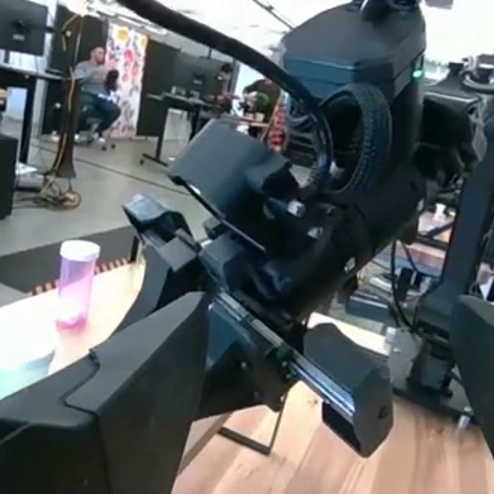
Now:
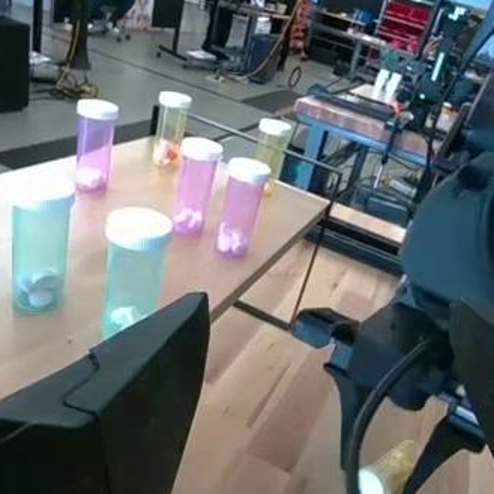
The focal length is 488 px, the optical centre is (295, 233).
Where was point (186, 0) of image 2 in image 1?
[170, 111]
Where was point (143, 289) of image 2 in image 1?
hidden
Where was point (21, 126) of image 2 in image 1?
[3, 234]
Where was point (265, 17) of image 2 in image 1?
[243, 125]
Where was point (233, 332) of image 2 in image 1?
[212, 460]
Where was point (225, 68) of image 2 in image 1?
hidden
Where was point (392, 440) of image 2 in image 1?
out of view
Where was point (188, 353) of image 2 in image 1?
on the gripper
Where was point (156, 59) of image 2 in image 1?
[140, 166]
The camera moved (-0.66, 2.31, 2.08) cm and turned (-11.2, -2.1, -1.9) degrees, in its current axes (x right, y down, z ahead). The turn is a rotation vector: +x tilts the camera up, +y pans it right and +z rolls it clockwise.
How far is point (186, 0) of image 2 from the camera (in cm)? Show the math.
Same point in image 1: (170, 111)
Lens distortion: small
Corrected for the turn = (170, 111) rotated by (11.2, 2.1, 1.9) degrees = (187, 0)
Shift in x = 187 - 186 = 1 px, too small to triangulate
Depth by eye: about 566.6 cm
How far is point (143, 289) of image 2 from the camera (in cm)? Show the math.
Same point in image 1: hidden, so can't triangulate
Depth by eye: about 21.7 cm
